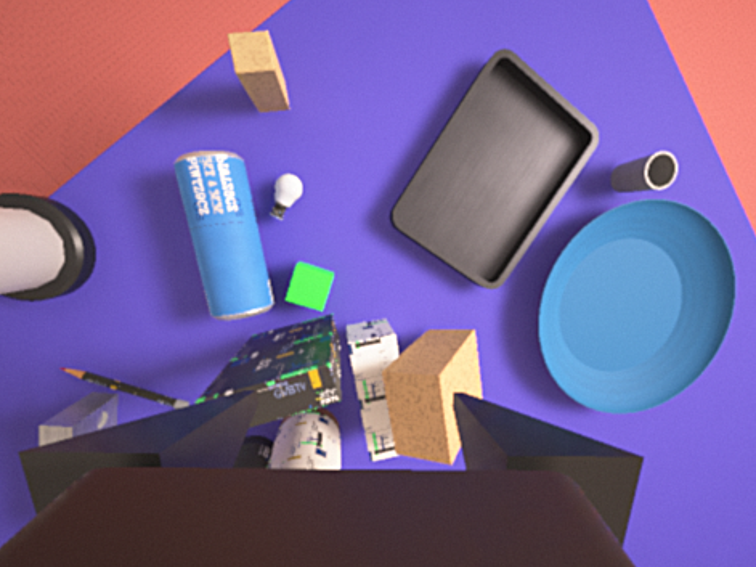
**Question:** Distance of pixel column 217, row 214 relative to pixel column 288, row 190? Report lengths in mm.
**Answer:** approx. 64 millimetres

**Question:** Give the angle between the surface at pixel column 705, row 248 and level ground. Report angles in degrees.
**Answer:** approx. 34 degrees

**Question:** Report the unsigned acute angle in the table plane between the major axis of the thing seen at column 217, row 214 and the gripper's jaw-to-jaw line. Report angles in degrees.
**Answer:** approx. 81 degrees

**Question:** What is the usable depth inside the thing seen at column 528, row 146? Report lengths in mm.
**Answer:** approx. 16 millimetres

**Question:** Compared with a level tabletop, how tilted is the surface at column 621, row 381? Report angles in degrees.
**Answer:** approx. 27 degrees

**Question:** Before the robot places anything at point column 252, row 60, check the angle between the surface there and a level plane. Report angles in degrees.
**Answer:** approx. 0 degrees

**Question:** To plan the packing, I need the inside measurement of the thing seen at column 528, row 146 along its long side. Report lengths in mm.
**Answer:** approx. 174 millimetres

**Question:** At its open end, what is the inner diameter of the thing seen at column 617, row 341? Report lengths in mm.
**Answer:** approx. 232 millimetres

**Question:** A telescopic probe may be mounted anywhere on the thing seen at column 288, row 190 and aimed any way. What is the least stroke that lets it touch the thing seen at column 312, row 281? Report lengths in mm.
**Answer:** approx. 41 millimetres

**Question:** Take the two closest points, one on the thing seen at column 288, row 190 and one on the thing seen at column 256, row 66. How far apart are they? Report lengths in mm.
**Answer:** approx. 56 millimetres

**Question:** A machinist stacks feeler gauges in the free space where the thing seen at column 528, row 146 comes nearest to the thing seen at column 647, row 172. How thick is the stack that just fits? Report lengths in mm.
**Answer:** approx. 42 millimetres

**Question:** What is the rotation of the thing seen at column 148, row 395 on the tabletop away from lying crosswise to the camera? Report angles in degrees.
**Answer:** approx. 23 degrees

